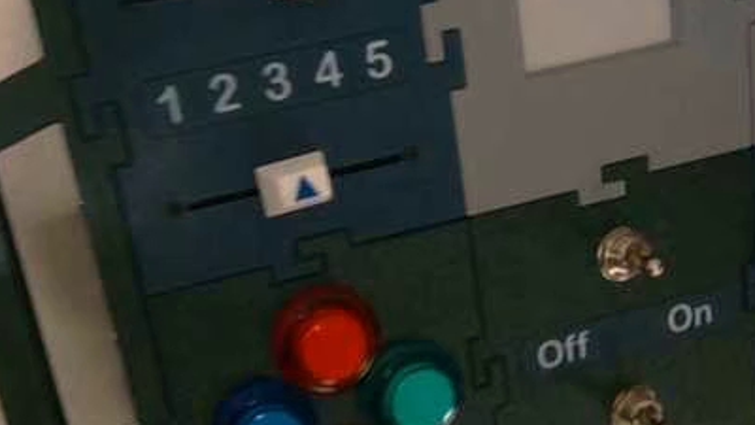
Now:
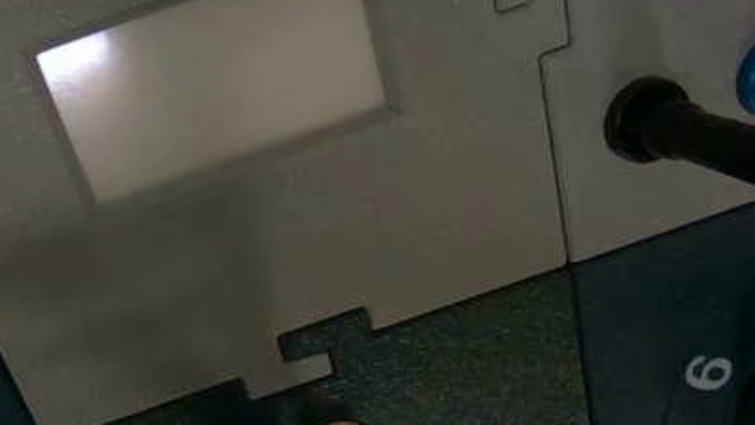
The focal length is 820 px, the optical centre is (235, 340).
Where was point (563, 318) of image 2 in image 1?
[747, 180]
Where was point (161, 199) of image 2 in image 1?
[559, 72]
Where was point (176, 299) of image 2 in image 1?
[555, 133]
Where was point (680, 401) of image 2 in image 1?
out of view
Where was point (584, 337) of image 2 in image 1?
out of view
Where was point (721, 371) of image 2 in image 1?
out of view
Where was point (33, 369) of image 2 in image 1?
[473, 164]
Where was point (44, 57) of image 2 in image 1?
out of view
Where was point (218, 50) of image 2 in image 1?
out of view
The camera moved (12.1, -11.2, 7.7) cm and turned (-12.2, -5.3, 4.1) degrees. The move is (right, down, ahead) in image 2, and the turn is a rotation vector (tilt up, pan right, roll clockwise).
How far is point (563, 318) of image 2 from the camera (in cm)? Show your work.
In image 1: (747, 180)
Lens distortion: small
With the camera's turn undone = (747, 180) rotated by (12.2, 5.3, -4.1) degrees = (883, -77)
Disparity in y = -77 - 318 = -395 px
Pixels from centre = -77 - 340 = -417 px
Depth = (focal length · move down - pixels from centre · move ahead) / disparity = (820 · (-11.2) - (-417) · 7.7) / (-395) = (-9184 - (-3210.9)) / (-395) = -5973.1 / (-395) = 15.1 cm
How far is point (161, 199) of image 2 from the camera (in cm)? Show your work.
In image 1: (559, 72)
Lens distortion: small
With the camera's turn undone = (559, 72) rotated by (12.2, 5.3, -4.1) degrees = (661, -187)
Disparity in x = 661 - 161 = 500 px
Pixels from centre = 661 - 235 = 426 px
Depth = (focal length · move right - pixels from centre · move ahead) / disparity = (820 · 12.1 - 426 · 7.7) / 500 = (9922 - 3280.2) / 500 = 6641.8 / 500 = 13.3 cm
